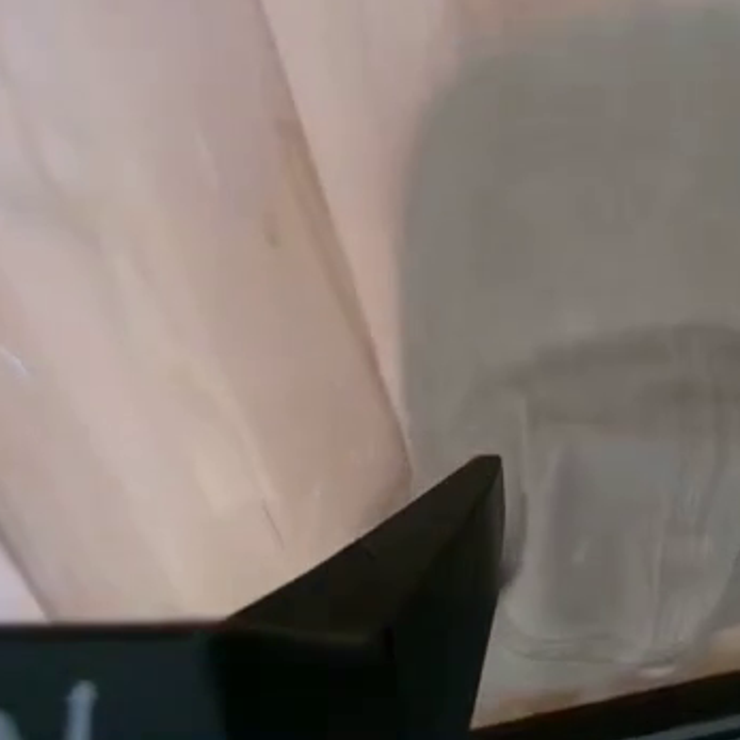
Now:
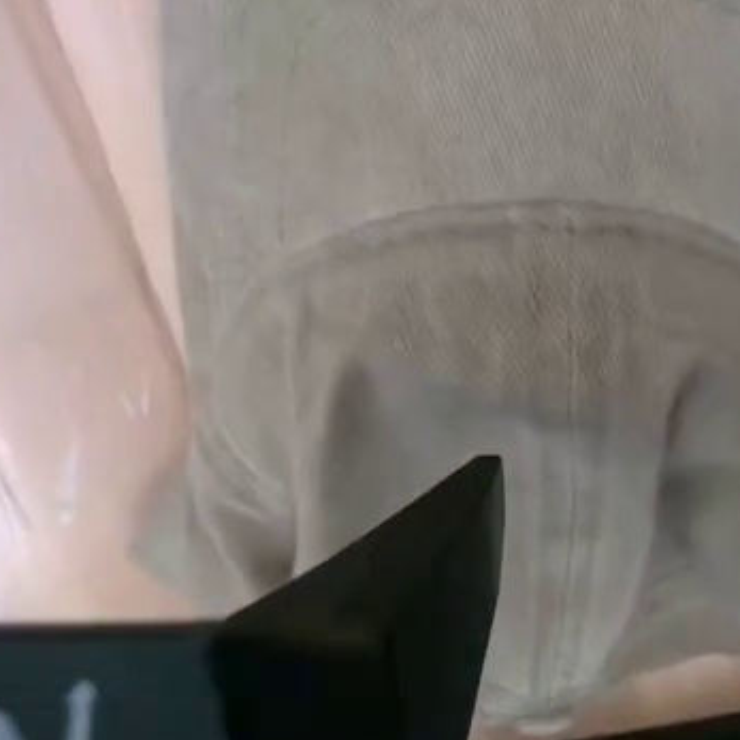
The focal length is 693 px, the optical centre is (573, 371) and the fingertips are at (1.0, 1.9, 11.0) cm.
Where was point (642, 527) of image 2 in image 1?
[731, 523]
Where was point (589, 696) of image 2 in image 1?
[689, 648]
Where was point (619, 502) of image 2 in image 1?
[715, 507]
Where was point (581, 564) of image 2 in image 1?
[692, 553]
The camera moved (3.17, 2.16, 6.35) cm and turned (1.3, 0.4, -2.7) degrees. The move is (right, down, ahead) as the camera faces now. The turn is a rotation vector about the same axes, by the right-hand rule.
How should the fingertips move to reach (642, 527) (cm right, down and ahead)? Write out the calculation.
In image 1: (731, 523)
Lens distortion: small
Without the rotation = (731, 523) rotated by (-1.3, -0.4, 2.7) degrees = (719, 547)
Parallax in x = 719 - 642 = 77 px
Pixels from centre = 719 - 573 = 146 px
Depth = (focal length * move right - pixels from centre * move ahead) / parallax = (693 * 3.17 - 146 * 6.35) / 77 = (2196.81 - 927.1) / 77 = 1269.71 / 77 = 16.5 cm
Right of the camera = (x - centre x) * depth / focal length = (642 - 573) * 16.5 / 693 = 1.6 cm
Down from the camera = (y - centre y) * depth / focal length = (527 - 371) * 16.5 / 693 = 3.7 cm
Offset = (right, down, depth) - fingertips = (1.6, 3.7, 16.5) - (1.0, 1.9, 11.0) = (0.6, 1.8, 5.5) cm
Would closing now pinch that exact spot? no
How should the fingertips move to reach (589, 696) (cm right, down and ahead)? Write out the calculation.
In image 1: (689, 648)
Lens distortion: small
Without the rotation = (689, 648) rotated by (-1.3, -0.4, 2.7) degrees = (671, 671)
Parallax in x = 671 - 589 = 82 px
Pixels from centre = 671 - 573 = 98 px
Depth = (focal length * move right - pixels from centre * move ahead) / parallax = (693 * 3.17 - 98 * 6.35) / 82 = (2196.81 - 622.3) / 82 = 1574.51 / 82 = 19.2 cm
Right of the camera = (x - centre x) * depth / focal length = (589 - 573) * 19.2 / 693 = 0.4 cm
Down from the camera = (y - centre y) * depth / focal length = (696 - 371) * 19.2 / 693 = 9.0 cm
Offset = (right, down, depth) - fingertips = (0.4, 9.0, 19.2) - (1.0, 1.9, 11.0) = (-0.6, 7.1, 8.2) cm
Would closing now pinch that exact spot? no
